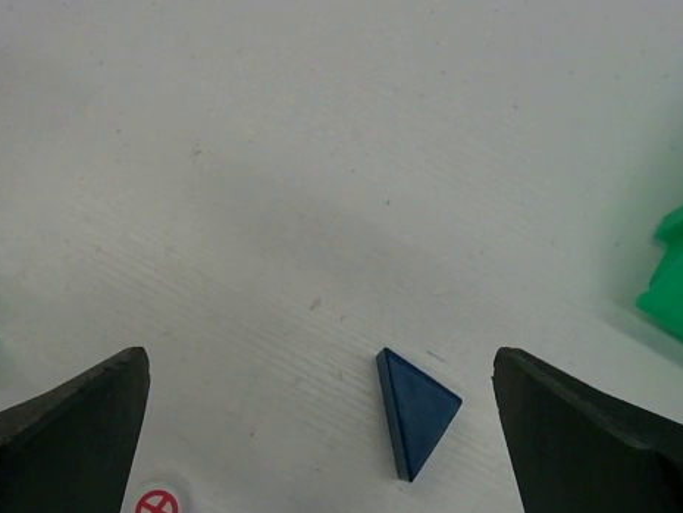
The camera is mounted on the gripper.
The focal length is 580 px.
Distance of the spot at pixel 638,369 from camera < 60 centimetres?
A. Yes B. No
A
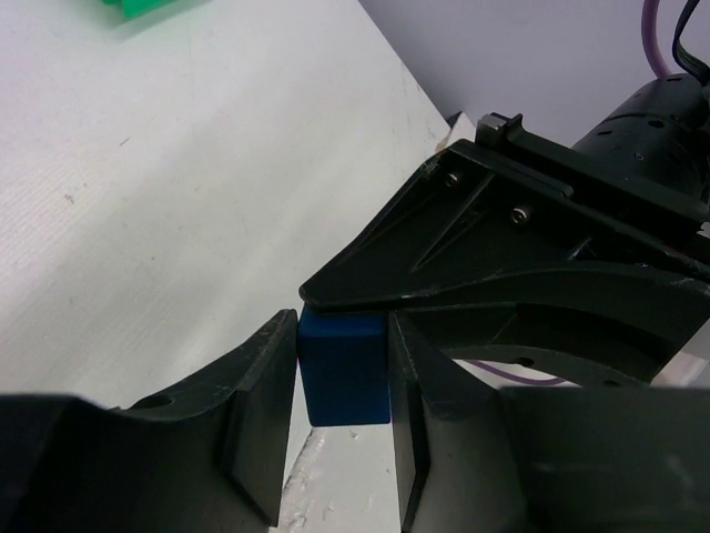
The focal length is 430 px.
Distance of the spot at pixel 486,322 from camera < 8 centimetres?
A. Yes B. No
B
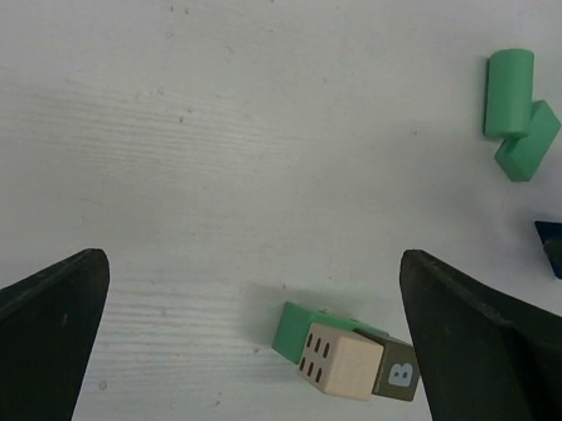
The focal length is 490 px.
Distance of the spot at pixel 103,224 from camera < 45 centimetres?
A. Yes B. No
A
